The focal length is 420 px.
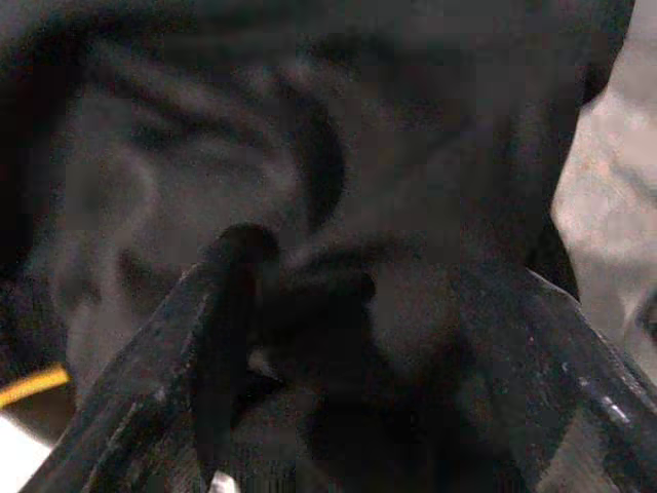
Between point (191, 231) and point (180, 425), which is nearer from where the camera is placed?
point (180, 425)

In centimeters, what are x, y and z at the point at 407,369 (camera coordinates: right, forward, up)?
(1.9, 10.9, -3.2)

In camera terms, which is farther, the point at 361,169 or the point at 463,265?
the point at 361,169

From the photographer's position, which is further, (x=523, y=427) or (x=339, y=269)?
(x=339, y=269)

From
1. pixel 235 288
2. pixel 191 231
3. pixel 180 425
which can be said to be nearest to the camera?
pixel 180 425

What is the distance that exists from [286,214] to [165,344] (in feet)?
0.186

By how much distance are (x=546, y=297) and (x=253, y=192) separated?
7.5 cm

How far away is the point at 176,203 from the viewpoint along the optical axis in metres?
0.111

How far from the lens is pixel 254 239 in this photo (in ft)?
0.317

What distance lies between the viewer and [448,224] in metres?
0.114

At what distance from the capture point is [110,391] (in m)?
0.056

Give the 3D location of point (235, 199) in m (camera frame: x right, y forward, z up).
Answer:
(-0.026, 0.113, 0.012)

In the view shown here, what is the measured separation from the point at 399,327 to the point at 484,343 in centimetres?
2.9

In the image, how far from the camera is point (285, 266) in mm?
110

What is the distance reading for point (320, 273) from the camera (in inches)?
4.36

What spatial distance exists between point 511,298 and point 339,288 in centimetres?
4.7

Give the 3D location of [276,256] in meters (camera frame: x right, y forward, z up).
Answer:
(-0.015, 0.110, -0.003)

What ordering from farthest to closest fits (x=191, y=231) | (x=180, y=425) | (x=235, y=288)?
(x=191, y=231)
(x=235, y=288)
(x=180, y=425)

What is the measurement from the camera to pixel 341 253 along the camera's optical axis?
0.367 feet

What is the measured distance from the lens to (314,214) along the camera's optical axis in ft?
0.371

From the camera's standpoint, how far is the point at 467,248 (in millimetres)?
114

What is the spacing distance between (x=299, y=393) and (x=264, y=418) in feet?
0.035

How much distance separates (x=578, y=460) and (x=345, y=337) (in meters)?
0.061
